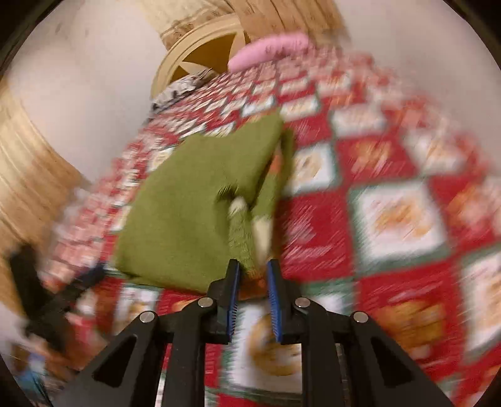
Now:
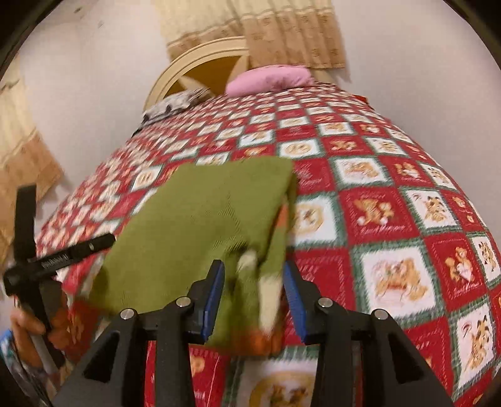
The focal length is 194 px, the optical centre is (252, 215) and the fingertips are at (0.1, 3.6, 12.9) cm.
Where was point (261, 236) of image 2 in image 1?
[249, 183]
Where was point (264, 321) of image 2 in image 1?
[257, 259]
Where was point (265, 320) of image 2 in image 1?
[258, 258]
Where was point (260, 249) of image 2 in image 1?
[249, 195]
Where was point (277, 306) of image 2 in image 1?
[269, 244]
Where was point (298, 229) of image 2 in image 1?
[296, 176]
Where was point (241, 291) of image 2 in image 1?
[235, 234]
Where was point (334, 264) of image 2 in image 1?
[330, 204]
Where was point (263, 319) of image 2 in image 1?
[257, 257]
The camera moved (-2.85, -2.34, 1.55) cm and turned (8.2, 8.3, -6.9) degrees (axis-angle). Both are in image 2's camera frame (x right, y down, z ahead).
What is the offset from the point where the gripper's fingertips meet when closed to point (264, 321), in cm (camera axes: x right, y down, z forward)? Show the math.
Same point in image 1: (257, 259)
Lens distortion: large, but it mostly cancels out here
With the camera's turn undone = (257, 259) rotated by (-8.2, -8.3, 6.9) degrees = (221, 288)
Shift in x = 221 - 264 = -43 px
Pixels from centre = 221 - 252 = -31 px
Depth = (focal length * move right - pixels from centre * move ahead) / shift = (194 * (-2.85) - (-31) * 1.55) / (-43) = (-552.9 - (-48.05)) / (-43) = -504.85 / (-43) = 11.7 cm
Right of the camera: about 0.8 cm
Down from the camera: about 7.2 cm
From the fingertips = (right, down, depth) - fingertips = (0.8, 7.2, 11.7) - (0.1, 3.6, 12.9) = (0.7, 3.6, -1.2) cm
Between the fingers? no
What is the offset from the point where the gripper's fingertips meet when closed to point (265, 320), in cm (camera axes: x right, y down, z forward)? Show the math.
Same point in image 1: (258, 258)
Lens distortion: large, but it mostly cancels out here
With the camera's turn undone = (258, 258) rotated by (-8.2, -8.3, 6.9) degrees = (222, 287)
Shift in x = 222 - 265 = -43 px
Pixels from centre = 222 - 252 = -30 px
Depth = (focal length * move right - pixels from centre * move ahead) / shift = (194 * (-2.85) - (-30) * 1.55) / (-43) = (-552.9 - (-46.5)) / (-43) = -506.4 / (-43) = 11.8 cm
Right of the camera: about 0.9 cm
Down from the camera: about 7.1 cm
From the fingertips = (right, down, depth) - fingertips = (0.9, 7.1, 11.8) - (0.1, 3.6, 12.9) = (0.8, 3.5, -1.1) cm
Between the fingers? no
